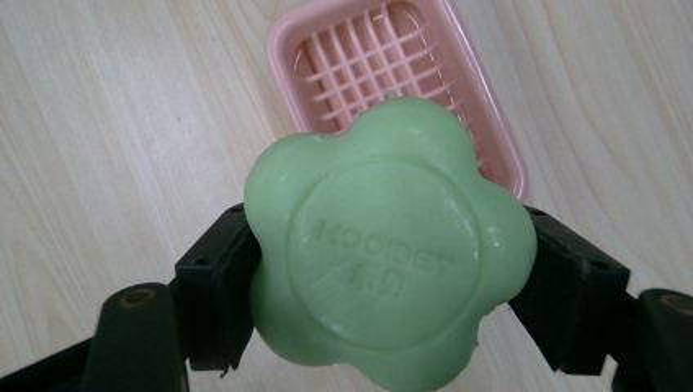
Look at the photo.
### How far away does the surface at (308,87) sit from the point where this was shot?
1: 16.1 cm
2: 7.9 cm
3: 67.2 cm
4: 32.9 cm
1

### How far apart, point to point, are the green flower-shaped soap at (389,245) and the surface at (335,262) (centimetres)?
1.1 cm

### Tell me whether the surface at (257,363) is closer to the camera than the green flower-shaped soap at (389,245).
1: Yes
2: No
2

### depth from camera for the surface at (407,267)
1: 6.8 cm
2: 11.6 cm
1

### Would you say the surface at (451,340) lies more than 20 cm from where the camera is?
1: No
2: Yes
1

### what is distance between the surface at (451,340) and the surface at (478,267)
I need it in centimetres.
1.6 cm

